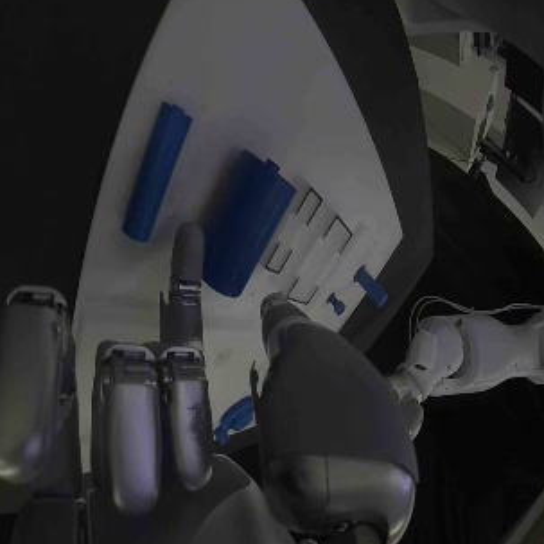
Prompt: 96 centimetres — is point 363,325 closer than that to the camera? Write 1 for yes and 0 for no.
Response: 1

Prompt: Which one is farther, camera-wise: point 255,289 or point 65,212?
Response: Point 255,289.

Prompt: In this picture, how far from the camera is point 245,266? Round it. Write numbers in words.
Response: Thirteen centimetres.

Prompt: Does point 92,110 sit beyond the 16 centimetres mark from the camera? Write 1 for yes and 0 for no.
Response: 0

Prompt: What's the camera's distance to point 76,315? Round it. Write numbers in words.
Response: Ten centimetres.

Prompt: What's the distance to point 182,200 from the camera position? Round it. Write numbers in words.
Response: Twelve centimetres.

